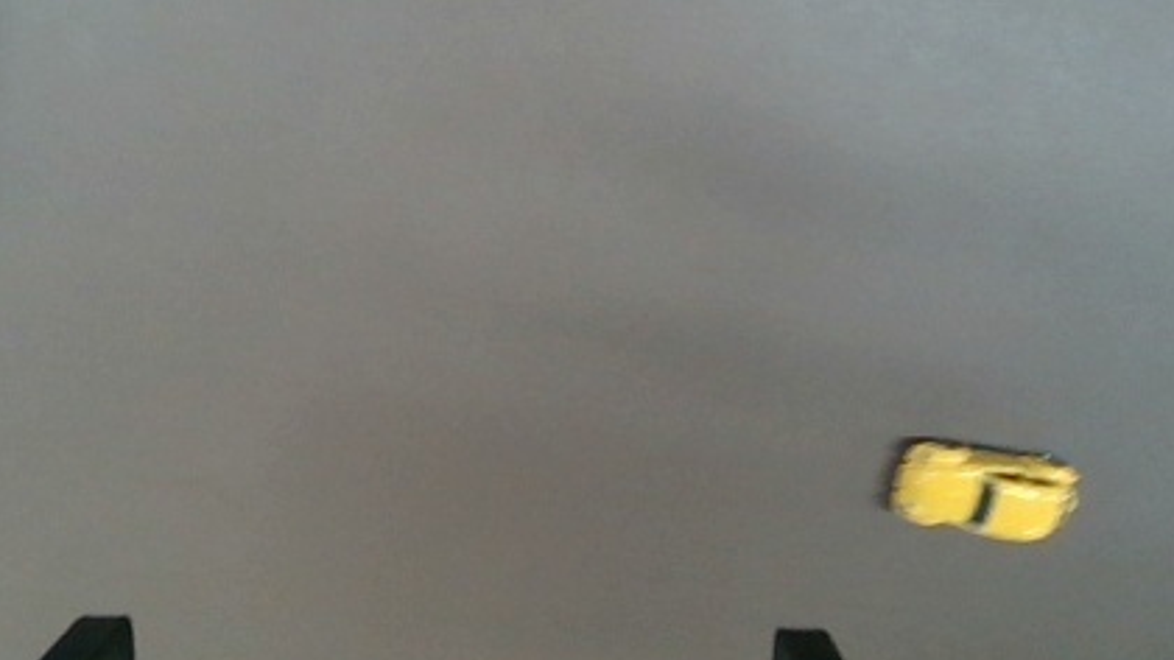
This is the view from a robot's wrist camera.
The length of the car at pixel <990, 490> is about 10.7 cm.
The real-world width of the car at pixel <990, 490> is close to 4.9 cm.
Relative to the camera, the car at pixel <990, 490> sits at a depth of 60.0 cm.
